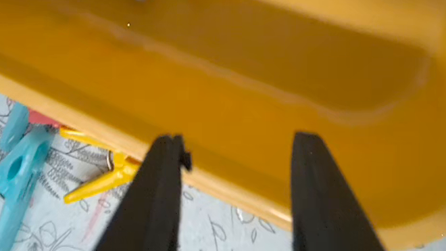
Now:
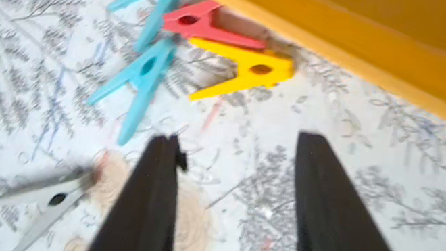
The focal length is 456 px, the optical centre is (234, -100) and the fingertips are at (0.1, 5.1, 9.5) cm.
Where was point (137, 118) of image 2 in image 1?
[13, 228]
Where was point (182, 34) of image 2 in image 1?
[53, 122]
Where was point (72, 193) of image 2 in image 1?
out of view
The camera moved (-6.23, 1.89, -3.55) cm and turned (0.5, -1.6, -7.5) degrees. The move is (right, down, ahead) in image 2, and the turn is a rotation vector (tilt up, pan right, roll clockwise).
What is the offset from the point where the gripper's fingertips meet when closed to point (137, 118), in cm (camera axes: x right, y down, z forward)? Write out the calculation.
Same point in image 1: (13, 228)
Lens distortion: small
Corrected for the turn = (13, 228) rotated by (-0.5, 1.6, 7.5) degrees = (-13, 199)
Shift in x = -13 - 137 = -150 px
Pixels from centre = -13 - 234 = -247 px
Depth = (focal length * move right - pixels from centre * move ahead) / shift = (456 * (-6.23) - (-247) * (-3.55)) / (-150) = (-2840.88 - 876.85) / (-150) = -3717.73 / (-150) = 24.8 cm
Right of the camera: about -5.3 cm
Down from the camera: about 11.1 cm
Offset = (right, down, depth) - fingertips = (-5.3, 11.1, 24.8) - (0.1, 5.1, 9.5) = (-5.4, 6.0, 15.3) cm
Between the fingers? no
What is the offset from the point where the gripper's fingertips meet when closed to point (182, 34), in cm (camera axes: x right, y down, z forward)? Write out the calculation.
Same point in image 1: (53, 122)
Lens distortion: small
Corrected for the turn = (53, 122) rotated by (-0.5, 1.6, 7.5) degrees = (40, 100)
Shift in x = 40 - 182 = -142 px
Pixels from centre = 40 - 234 = -194 px
Depth = (focal length * move right - pixels from centre * move ahead) / shift = (456 * (-6.23) - (-194) * (-3.55)) / (-142) = (-2840.88 - 688.7) / (-142) = -3529.58 / (-142) = 24.9 cm
Right of the camera: about -2.8 cm
Down from the camera: about 6.8 cm
Offset = (right, down, depth) - fingertips = (-2.8, 6.8, 24.9) - (0.1, 5.1, 9.5) = (-2.9, 1.7, 15.4) cm
Between the fingers? no
